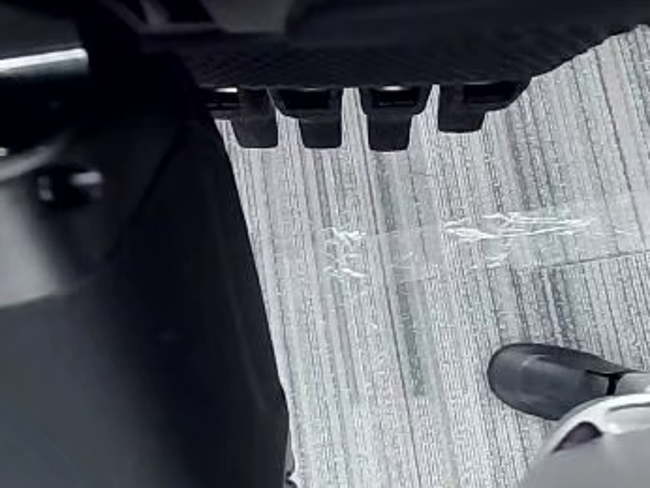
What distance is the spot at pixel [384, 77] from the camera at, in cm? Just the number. 7.9
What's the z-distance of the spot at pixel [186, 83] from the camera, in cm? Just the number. 6.6
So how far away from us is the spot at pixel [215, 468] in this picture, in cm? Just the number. 6.1
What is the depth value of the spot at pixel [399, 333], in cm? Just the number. 61.5
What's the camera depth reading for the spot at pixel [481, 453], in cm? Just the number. 58.3
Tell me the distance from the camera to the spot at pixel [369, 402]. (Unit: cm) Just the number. 61.8
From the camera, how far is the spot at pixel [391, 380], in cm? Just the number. 61.3
